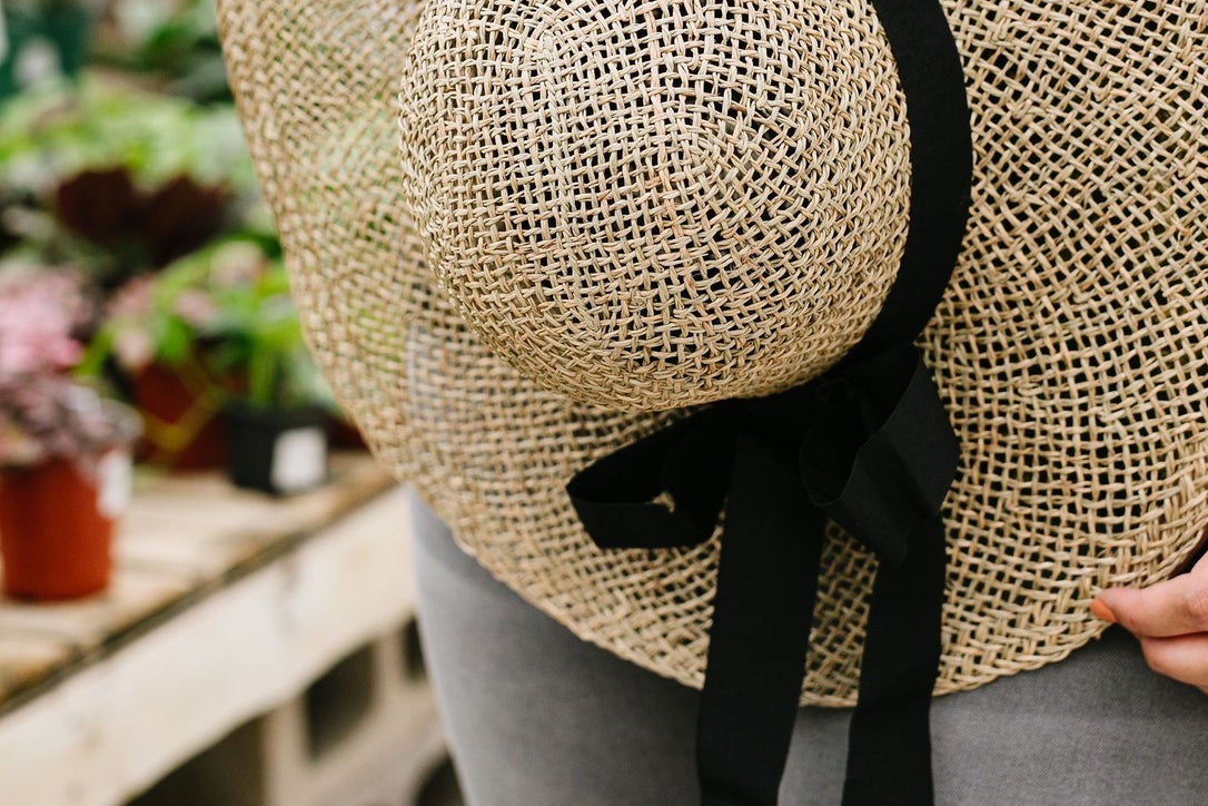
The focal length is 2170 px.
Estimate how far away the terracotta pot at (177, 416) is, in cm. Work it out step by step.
Opposite edges: (169, 366), (169, 469)
Physical size ≈ 8.6 cm
Size in the image = 469 − 366 = 103 px
Distance = focal length × physical size ÷ size in the image = 2170 × 8.6 ÷ 103 = 181.2 cm
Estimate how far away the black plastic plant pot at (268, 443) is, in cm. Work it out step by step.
Opposite edges: (225, 449), (328, 449)
Physical size ≈ 8.5 cm
Size in the image = 328 − 225 = 103 px
Distance = focal length × physical size ÷ size in the image = 2170 × 8.5 ÷ 103 = 179.1 cm
